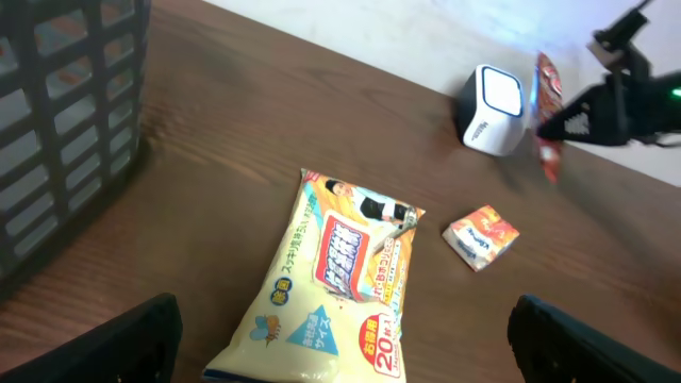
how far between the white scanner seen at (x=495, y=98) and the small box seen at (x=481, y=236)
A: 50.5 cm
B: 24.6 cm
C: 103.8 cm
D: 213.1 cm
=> B
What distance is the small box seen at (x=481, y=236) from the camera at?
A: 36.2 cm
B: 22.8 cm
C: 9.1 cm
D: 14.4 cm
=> A
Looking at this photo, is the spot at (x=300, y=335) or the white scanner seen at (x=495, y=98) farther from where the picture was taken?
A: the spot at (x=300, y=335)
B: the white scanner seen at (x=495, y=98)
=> B
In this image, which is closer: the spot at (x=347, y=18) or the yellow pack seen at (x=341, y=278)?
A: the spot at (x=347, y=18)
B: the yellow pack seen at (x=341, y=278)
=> B
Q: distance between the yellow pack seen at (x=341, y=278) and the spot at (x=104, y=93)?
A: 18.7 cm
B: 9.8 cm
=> A
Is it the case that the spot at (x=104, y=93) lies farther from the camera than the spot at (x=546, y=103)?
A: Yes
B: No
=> B
